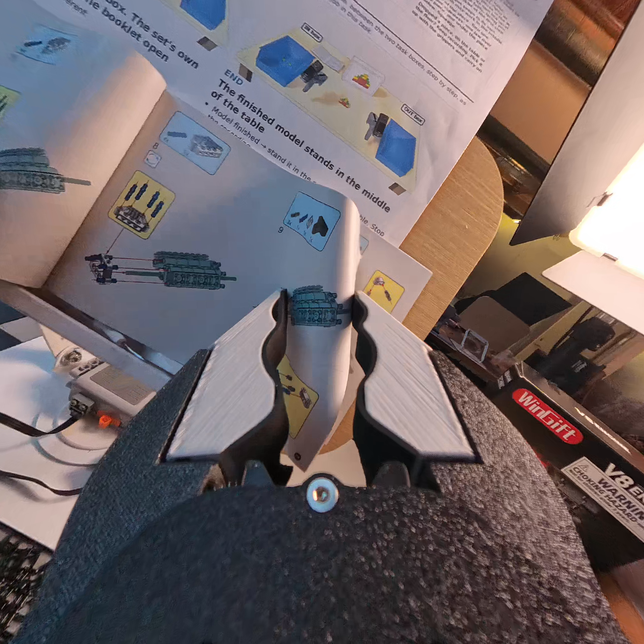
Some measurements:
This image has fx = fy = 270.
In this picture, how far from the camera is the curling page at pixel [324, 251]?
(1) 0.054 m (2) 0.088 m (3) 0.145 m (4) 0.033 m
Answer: 3
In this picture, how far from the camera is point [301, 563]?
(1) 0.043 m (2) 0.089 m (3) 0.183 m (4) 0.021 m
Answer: 1
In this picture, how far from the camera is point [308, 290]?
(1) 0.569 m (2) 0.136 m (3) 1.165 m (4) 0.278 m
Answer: 2
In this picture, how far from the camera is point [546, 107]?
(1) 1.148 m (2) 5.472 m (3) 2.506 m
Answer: 3
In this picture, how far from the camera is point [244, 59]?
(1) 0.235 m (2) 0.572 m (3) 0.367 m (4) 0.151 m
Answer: 4
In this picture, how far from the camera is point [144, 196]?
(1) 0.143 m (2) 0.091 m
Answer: 1
